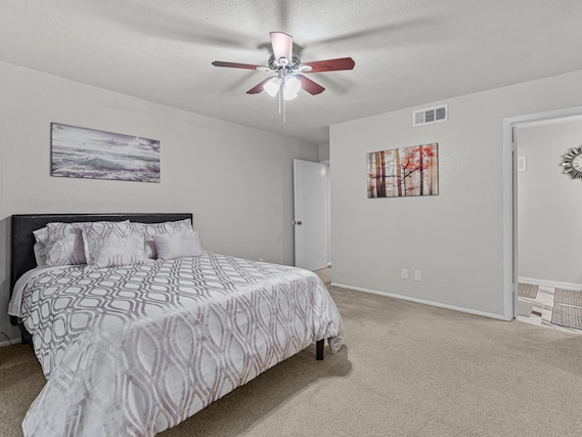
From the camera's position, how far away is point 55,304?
5.91 ft

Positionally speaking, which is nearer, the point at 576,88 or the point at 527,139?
the point at 576,88

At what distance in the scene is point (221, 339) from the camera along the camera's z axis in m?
1.76

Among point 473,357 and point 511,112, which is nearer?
point 473,357

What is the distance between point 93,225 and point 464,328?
3.62 metres

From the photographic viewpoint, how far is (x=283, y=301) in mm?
2165

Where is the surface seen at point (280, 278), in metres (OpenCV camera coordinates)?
(-0.07, 0.42, 2.27)

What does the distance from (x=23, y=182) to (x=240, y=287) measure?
2.38 metres

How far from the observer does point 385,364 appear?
7.87ft

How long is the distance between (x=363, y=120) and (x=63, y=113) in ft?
11.3

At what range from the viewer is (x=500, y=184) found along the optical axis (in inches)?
132

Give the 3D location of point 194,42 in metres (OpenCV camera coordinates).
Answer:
(-0.72, -1.31, 2.43)

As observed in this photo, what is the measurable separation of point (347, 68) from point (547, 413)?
7.92ft

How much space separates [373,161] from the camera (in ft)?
14.4

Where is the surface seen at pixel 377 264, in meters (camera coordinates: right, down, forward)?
(1.18, 0.62, 4.35)

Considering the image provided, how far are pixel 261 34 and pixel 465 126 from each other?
253 cm

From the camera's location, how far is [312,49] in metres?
2.53

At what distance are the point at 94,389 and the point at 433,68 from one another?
10.8ft

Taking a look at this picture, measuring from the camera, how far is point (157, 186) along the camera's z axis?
3837 mm

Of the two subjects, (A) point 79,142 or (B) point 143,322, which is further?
(A) point 79,142

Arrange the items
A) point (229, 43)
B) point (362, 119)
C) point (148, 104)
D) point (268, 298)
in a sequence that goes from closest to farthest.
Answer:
point (268, 298)
point (229, 43)
point (148, 104)
point (362, 119)

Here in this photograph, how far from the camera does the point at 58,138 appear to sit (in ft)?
10.2

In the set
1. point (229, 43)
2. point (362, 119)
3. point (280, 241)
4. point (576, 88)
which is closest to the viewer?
point (229, 43)
